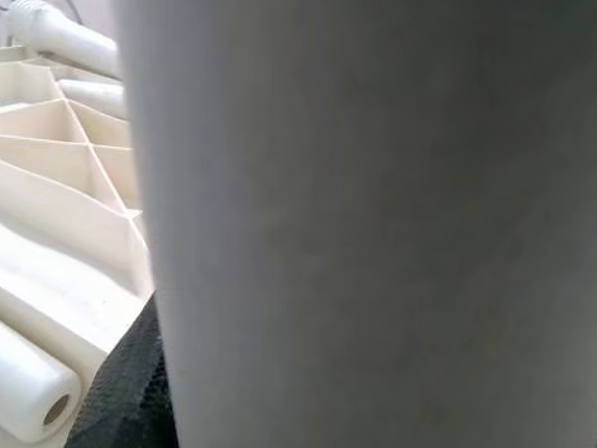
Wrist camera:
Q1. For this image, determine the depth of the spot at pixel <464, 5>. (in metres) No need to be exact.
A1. Looks like 0.04 metres.

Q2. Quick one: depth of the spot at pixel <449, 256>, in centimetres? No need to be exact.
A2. Roughly 5 centimetres from the viewpoint.

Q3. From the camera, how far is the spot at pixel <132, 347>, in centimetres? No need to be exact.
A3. Close to 7 centimetres.

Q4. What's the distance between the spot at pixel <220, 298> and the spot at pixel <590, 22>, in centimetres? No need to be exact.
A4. Close to 4 centimetres.

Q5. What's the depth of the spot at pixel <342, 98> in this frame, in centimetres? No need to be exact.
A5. The depth is 4 centimetres.

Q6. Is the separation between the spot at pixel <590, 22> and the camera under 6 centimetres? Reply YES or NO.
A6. YES

